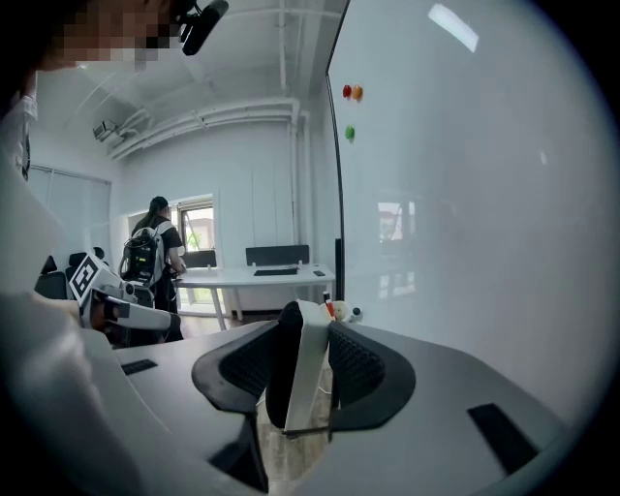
sensor-to-point at (198, 131) distance - 1.56 meters
Euclidean distance the point at (424, 170) to the point at (220, 216) - 2.15 meters
more distant: the point at (290, 281) or the point at (284, 201) - the point at (284, 201)
foreground pick, the point at (427, 313) vs the point at (220, 216) - the point at (427, 313)
nearer of the point at (424, 170) and the point at (246, 228) - the point at (424, 170)
distance between the point at (427, 313) and the point at (290, 281) - 1.21 meters
